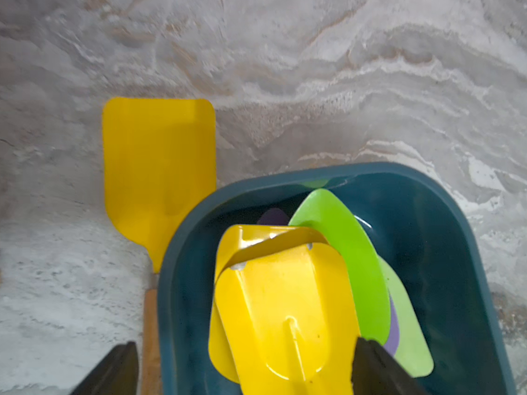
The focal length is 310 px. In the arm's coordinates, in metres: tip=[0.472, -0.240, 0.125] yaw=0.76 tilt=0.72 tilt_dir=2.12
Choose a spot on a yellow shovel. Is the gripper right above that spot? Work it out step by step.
Yellow shovel: at (285, 317)
Spot straight below the gripper: (226, 320)
Error right in the image ≈ 0.027 m
Error up in the image ≈ 0.001 m
Image right, in the arm's axes = (cos(yaw), sin(yaw)) = (cos(0.76), sin(0.76)) = (0.725, 0.689)
Image up, in the arm's axes = (-sin(yaw), cos(yaw)) = (-0.689, 0.725)
Move = error right × image right + error up × image up = 0.027 × (0.725, 0.689) + 0.001 × (-0.689, 0.725) = (0.019, 0.019) m
Goal = tip + move = (0.472, -0.240) + (0.019, 0.019) = (0.491, -0.221) m
Length of the move = √(0.019² + 0.019²) = 0.027 m
Lined up (within 0.02 m)? 0.027 ≥ 0.02, so no
